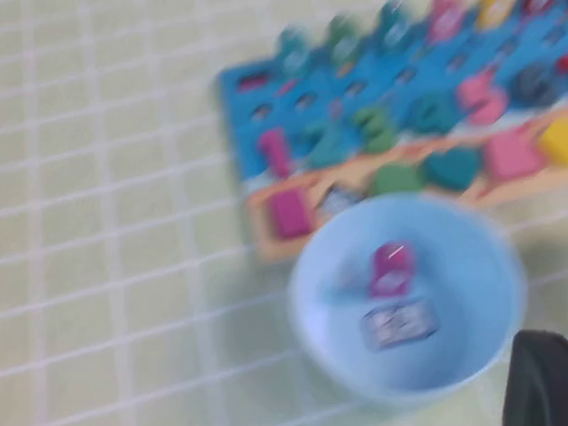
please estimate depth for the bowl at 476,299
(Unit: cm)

~38.3cm.

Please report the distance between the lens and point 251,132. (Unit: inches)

~19.0in.

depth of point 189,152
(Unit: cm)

~48.4cm.

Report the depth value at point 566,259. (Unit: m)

~0.406m.

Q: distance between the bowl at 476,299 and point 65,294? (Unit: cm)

~24.8cm.

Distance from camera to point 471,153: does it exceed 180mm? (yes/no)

Yes.

